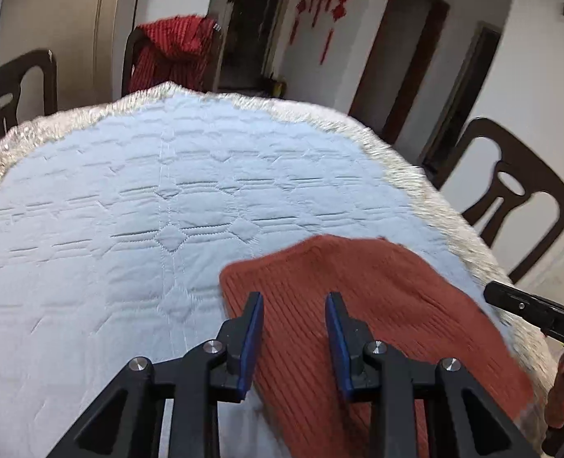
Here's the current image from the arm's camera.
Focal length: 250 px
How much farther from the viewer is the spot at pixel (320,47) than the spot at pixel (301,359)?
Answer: 80.0 inches
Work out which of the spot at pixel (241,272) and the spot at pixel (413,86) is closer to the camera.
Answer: the spot at pixel (241,272)
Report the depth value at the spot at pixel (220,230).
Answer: 8.1 inches
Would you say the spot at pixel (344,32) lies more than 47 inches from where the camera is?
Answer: yes
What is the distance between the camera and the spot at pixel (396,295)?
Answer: 5.9 inches
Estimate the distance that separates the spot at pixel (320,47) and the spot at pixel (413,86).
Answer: 45.3 inches
